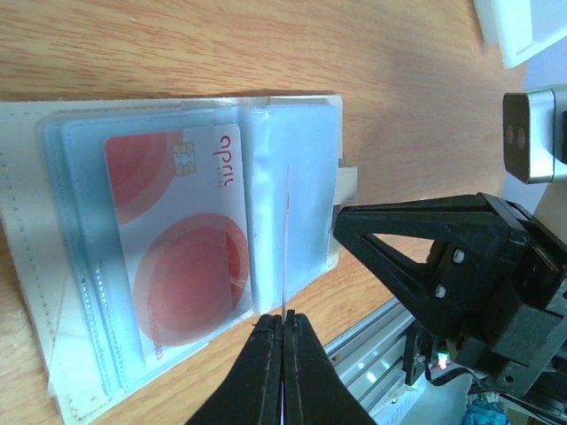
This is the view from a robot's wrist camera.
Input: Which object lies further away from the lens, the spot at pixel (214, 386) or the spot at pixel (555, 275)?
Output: spot at pixel (214, 386)
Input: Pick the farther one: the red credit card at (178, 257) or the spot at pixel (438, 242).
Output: spot at pixel (438, 242)
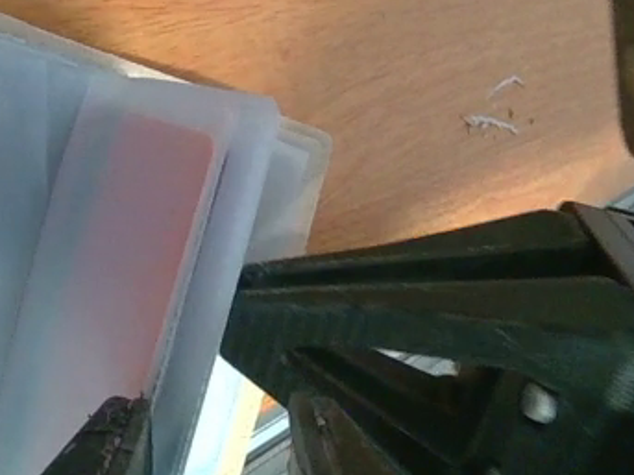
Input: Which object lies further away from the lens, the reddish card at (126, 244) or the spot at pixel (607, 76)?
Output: spot at pixel (607, 76)
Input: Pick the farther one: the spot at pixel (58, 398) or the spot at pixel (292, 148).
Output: spot at pixel (292, 148)
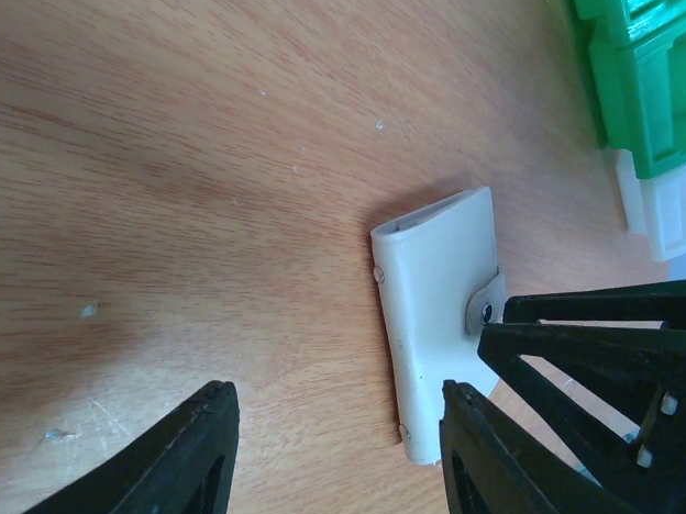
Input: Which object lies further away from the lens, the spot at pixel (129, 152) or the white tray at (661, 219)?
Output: white tray at (661, 219)
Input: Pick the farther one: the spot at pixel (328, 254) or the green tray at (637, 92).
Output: green tray at (637, 92)
